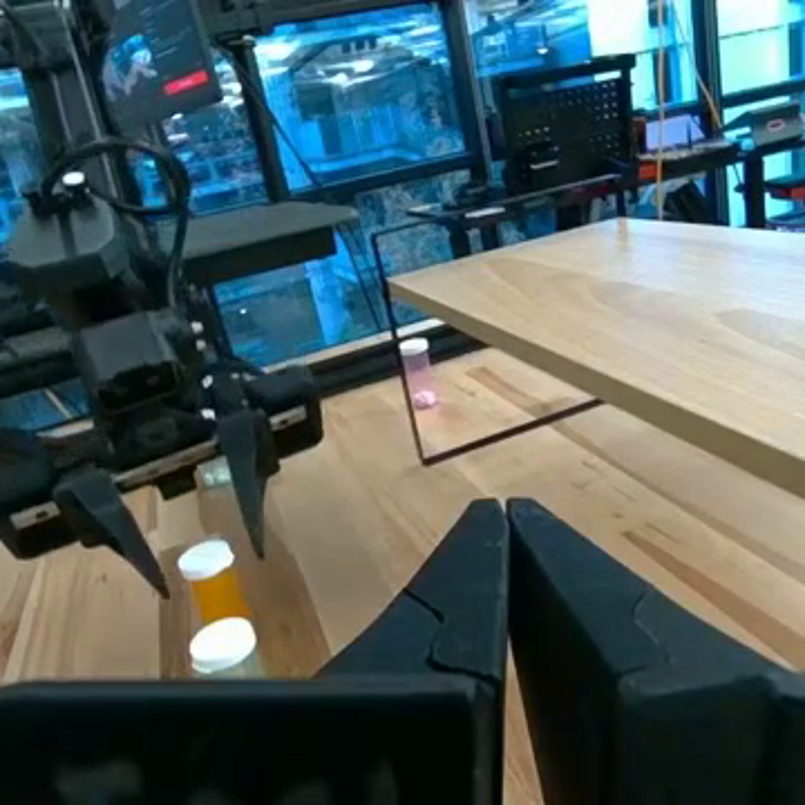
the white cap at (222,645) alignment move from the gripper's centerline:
Left by 10.3 centimeters, then down by 14.1 centimeters
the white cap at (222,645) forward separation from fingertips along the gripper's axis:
14.8 centimeters
